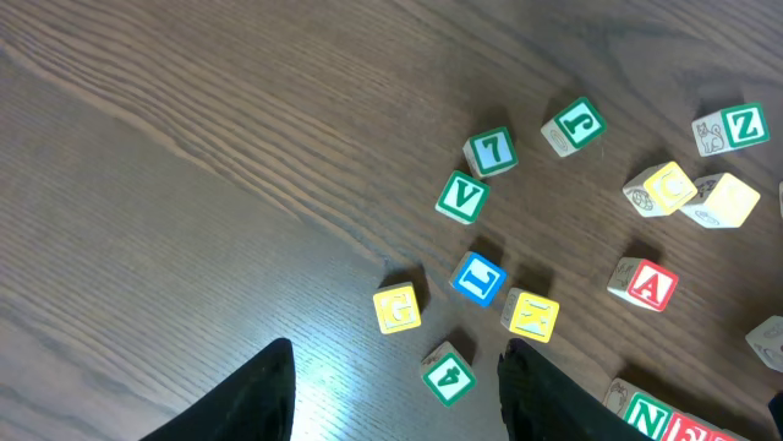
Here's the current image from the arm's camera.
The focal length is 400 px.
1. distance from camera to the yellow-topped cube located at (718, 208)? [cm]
28.6
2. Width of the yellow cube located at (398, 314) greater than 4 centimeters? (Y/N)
N
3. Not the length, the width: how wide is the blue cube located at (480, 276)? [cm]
3.5
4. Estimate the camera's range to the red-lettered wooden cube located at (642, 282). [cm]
28.6
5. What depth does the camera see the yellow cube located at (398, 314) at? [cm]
29.1
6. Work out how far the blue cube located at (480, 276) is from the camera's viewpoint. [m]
0.290
